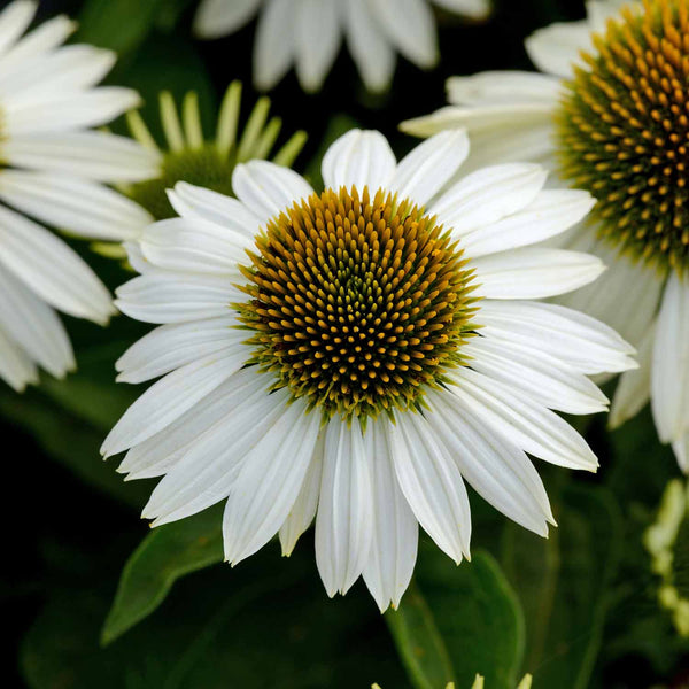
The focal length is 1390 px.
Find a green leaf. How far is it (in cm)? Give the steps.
Pixel: (163, 567)
Opposite edges: (101, 640), (221, 509)
Span in pixels = √((221 - 101)² + (640 - 509)²) = 178 px
Physical span ≈ 3.5 cm
Depth = focal length × physical span / span in pixels = 1390 × 3.5 / 178 = 27.3 cm
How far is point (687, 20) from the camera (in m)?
0.307
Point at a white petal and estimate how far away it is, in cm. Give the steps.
Pixel: (388, 526)
Opposite edges: (381, 420), (393, 606)
Span in pixels = √((393 - 381)² + (606 - 420)²) = 186 px
Physical span ≈ 3.4 cm
Depth = focal length × physical span / span in pixels = 1390 × 3.4 / 186 = 25.4 cm
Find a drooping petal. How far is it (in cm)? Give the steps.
Pixel: (343, 509)
Opposite edges: (339, 591), (346, 422)
Span in pixels = √((346 - 339)² + (591 - 422)²) = 169 px
Physical span ≈ 3.1 cm
Depth = focal length × physical span / span in pixels = 1390 × 3.1 / 169 = 25.5 cm
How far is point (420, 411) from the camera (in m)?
0.268
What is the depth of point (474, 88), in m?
0.330
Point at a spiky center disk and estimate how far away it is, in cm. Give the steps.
Pixel: (356, 302)
Opposite edges: (260, 235), (455, 364)
Span in pixels = √((455 - 260)² + (364 - 235)²) = 234 px
Physical span ≈ 4.5 cm
Depth = focal length × physical span / span in pixels = 1390 × 4.5 / 234 = 26.7 cm
